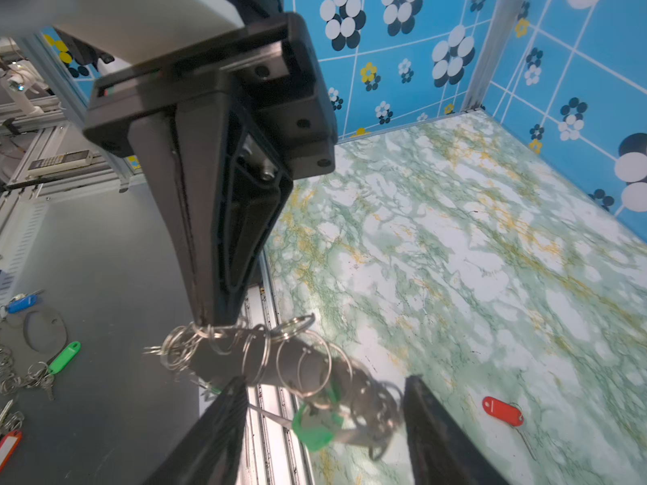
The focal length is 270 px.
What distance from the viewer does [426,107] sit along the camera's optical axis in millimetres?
841

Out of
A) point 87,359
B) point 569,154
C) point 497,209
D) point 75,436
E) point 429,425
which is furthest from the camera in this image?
point 569,154

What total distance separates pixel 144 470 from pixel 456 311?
1.624 feet

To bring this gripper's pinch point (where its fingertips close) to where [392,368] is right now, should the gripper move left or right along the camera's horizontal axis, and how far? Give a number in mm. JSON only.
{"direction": "right", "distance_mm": 105}

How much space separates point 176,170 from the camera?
0.10 meters

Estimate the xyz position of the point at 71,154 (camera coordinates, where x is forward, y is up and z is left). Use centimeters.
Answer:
(73.2, 22.2, 68.0)

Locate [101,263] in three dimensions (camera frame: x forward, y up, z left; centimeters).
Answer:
(54.3, -3.8, 43.9)

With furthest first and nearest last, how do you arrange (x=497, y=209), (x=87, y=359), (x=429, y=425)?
(x=497, y=209) > (x=87, y=359) > (x=429, y=425)

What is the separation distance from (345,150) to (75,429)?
27.83 inches

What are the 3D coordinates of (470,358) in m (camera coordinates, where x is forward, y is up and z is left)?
(0.420, -0.166, -0.225)

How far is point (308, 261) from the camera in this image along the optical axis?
0.53 metres

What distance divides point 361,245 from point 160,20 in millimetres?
479

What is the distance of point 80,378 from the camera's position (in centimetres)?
42.4

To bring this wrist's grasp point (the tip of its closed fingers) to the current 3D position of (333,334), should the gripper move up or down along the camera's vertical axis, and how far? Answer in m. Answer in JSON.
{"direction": "down", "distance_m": 0.092}

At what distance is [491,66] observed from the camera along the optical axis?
771mm

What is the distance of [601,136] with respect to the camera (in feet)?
1.89

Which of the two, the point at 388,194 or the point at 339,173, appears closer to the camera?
the point at 388,194

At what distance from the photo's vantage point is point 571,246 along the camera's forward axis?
52.5 centimetres

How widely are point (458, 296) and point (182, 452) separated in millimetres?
496

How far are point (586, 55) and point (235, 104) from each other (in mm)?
822

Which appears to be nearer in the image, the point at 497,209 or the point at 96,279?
the point at 96,279

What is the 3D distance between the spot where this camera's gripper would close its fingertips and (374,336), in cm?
37.1

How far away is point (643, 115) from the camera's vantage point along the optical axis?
50.7cm

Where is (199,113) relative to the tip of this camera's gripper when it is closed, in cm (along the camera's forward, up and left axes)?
(0.6, 9.4, 4.6)

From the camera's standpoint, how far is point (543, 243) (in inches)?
20.89

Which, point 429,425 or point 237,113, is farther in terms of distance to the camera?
point 237,113

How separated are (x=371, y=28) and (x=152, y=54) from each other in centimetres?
68.7
